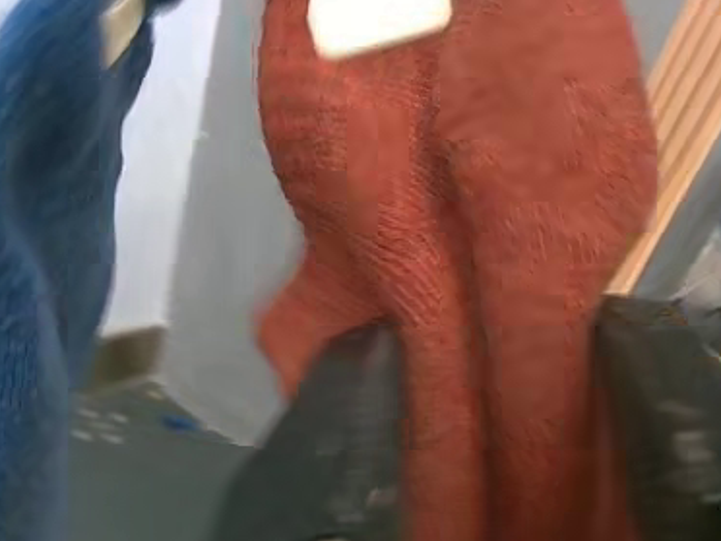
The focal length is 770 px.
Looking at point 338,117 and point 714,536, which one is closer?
point 714,536

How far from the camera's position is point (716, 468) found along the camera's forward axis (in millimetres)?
66

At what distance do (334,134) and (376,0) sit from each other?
0.019 meters

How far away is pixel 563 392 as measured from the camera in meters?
0.092

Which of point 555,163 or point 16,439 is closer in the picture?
point 555,163

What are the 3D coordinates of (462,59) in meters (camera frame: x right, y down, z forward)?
(0.014, -0.028, 0.101)

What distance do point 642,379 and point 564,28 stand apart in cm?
4.8

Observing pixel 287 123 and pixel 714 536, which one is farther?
pixel 287 123

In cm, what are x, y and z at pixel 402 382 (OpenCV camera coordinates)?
(0.5, 1.3, 9.2)

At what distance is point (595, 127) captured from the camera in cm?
9.7

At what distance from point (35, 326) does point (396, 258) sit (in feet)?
0.222

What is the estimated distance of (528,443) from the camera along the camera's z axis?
0.095 meters

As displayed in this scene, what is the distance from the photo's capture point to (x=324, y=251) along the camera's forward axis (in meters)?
0.106

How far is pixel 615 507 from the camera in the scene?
0.088 metres

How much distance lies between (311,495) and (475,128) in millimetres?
52

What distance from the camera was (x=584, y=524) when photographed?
0.305 feet

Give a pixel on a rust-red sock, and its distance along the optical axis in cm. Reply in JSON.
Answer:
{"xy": [468, 274], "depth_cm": 9.7}

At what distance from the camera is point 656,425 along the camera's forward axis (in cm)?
7.2
